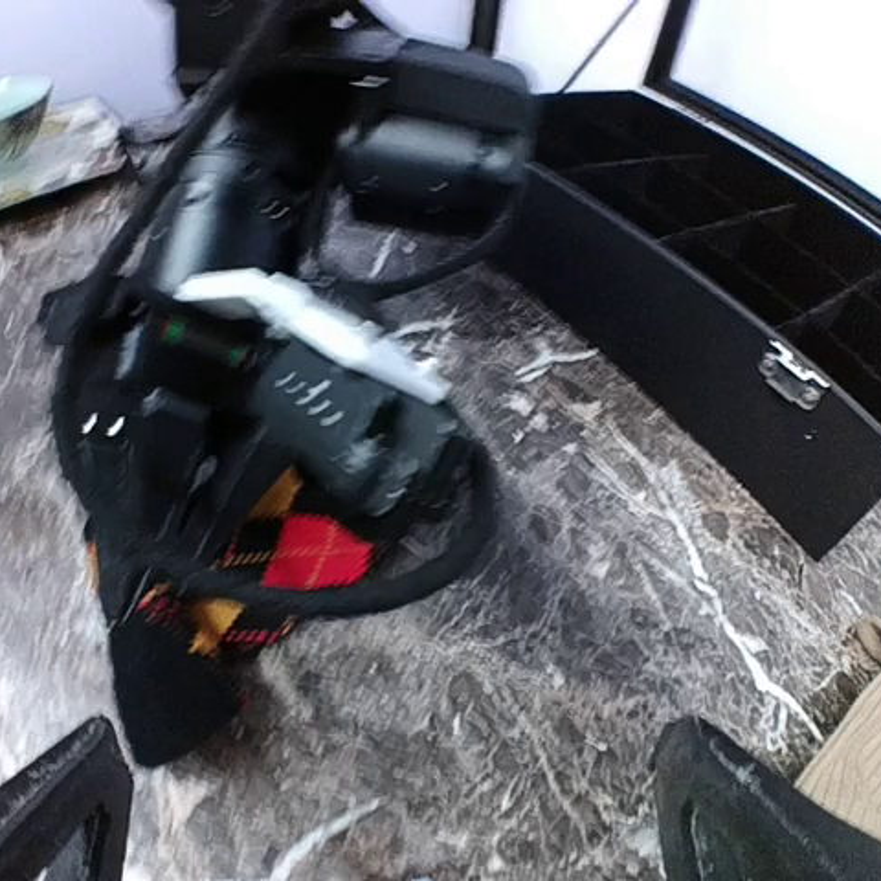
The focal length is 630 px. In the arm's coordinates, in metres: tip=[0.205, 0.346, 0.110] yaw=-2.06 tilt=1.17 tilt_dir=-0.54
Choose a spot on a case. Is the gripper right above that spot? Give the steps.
Case: at (797, 322)
Going straight down, the gripper lands at: (359, 829)
Offset right in the image ≈ 0.216 m
Offset up in the image ≈ 0.207 m
Image right, in the arm's axes = (cos(yaw), sin(yaw)) = (cos(-2.06), sin(-2.06)) = (-0.470, -0.883)
Image up, in the arm's axes = (-sin(yaw), cos(yaw)) = (0.883, -0.470)
Move = offset right × image right + offset up × image up = 0.216 × (-0.470, -0.883) + 0.207 × (0.883, -0.470) = (0.081, -0.288) m
New position = tip + move = (0.205, 0.346) + (0.081, -0.288) = (0.286, 0.058) m
Distance to move = √(0.081² + (-0.288)²) = 0.299 m
Lined up (within 0.02 m)? 0.299 ≥ 0.02, so no
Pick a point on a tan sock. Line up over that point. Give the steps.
Tan sock: at (878, 790)
Going straight down, the gripper lands at: (359, 829)
Offset right in the image ≈ 0.207 m
Offset up in the image ≈ -0.014 m, after correcting for the viewing angle (in raw pixels, the point is above the landing spot)
Image right, in the arm's axes = (cos(yaw), sin(yaw)) = (cos(-2.06), sin(-2.06)) = (-0.470, -0.883)
Image up, in the arm's axes = (-sin(yaw), cos(yaw)) = (0.883, -0.470)
Move = offset right × image right + offset up × image up = 0.207 × (-0.470, -0.883) + (-0.014) × (0.883, -0.470) = (-0.110, -0.176) m
New position = tip + move = (0.205, 0.346) + (-0.110, -0.176) = (0.095, 0.170) m
Distance to move = √((-0.110)² + (-0.176)²) = 0.208 m
Lined up before moving (within 0.02 m)? 0.208 ≥ 0.02, so no
